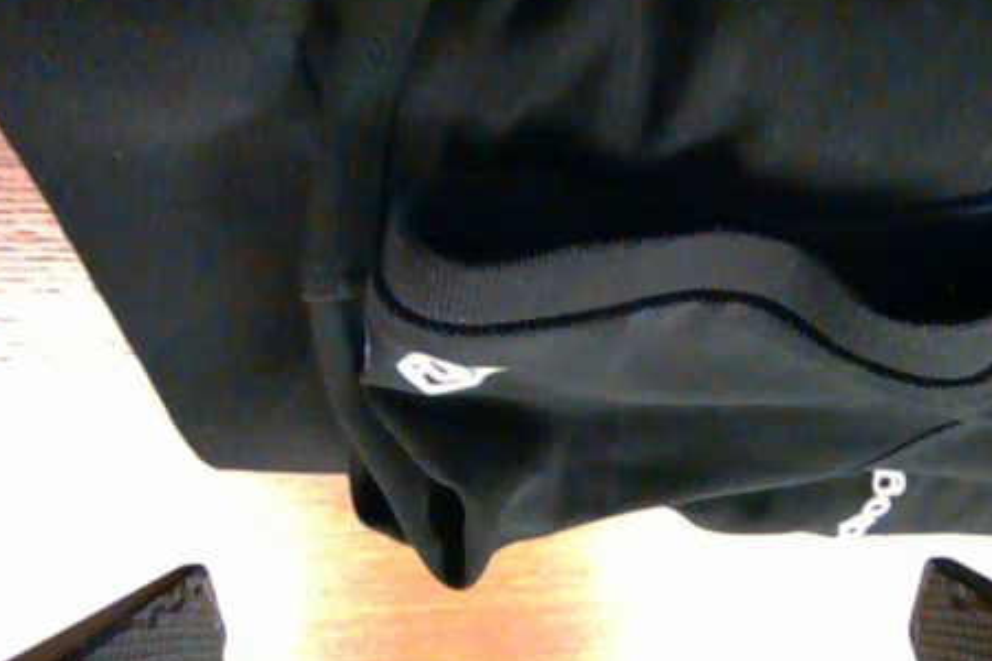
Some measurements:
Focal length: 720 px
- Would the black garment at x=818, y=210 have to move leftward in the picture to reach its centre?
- yes
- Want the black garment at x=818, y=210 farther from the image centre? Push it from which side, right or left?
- left
